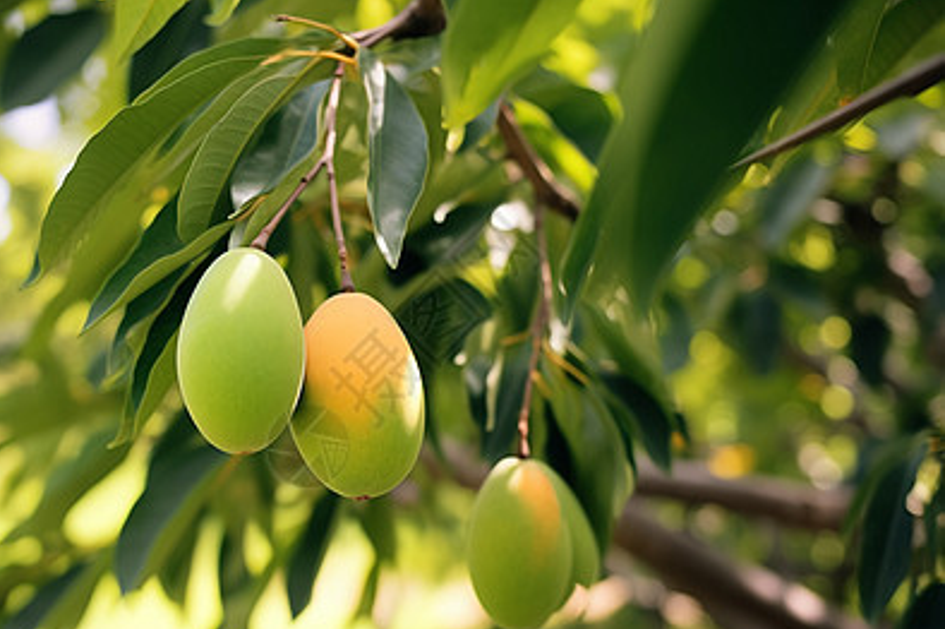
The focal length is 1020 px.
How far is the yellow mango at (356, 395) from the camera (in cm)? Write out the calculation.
Opposite edges: (373, 297), (345, 497)
Real span ≈ 9.8 cm
Span in pixels = √((373 - 345)² + (497 - 297)²) = 202 px
Depth = focal length × real span / span in pixels = 1020 × 9.8 / 202 = 49.5 cm
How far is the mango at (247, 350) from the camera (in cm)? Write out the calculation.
Opposite edges: (239, 247), (239, 454)
Real span ≈ 9.4 cm
Span in pixels = 454 - 247 = 207 px
Depth = focal length × real span / span in pixels = 1020 × 9.4 / 207 = 46.3 cm
